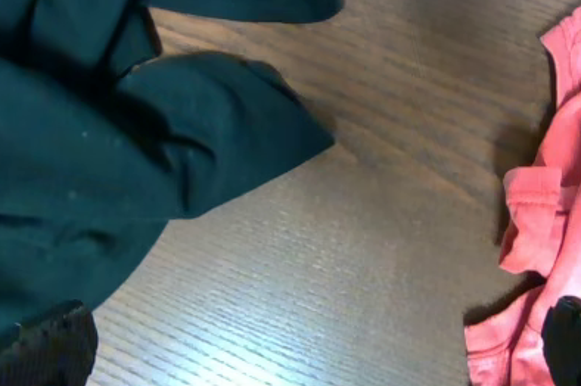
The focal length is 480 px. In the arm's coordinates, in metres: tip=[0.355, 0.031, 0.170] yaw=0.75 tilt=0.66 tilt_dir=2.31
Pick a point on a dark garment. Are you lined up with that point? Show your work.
Dark garment: pixel (30, 153)
Spot straight below the gripper: (316, 277)
Gap right in the image ≈ -0.147 m
Gap up in the image ≈ 0.061 m
Image right, in the arm's axes = (cos(yaw), sin(yaw)) = (cos(0.75), sin(0.75)) = (0.732, 0.682)
Image up, in the arm's axes = (-sin(yaw), cos(yaw)) = (-0.682, 0.732)
Move = gap right * image right + gap up * image up = -0.147 * (0.732, 0.682) + 0.061 * (-0.682, 0.732) = (-0.149, -0.056) m
Goal = tip + move = (0.355, 0.031) + (-0.149, -0.056) = (0.206, -0.025) m
Distance to move = sqrt((-0.149)^2 + (-0.056)^2) = 0.159 m
Lined up (within 0.02 m)? 0.159 >= 0.02, so no
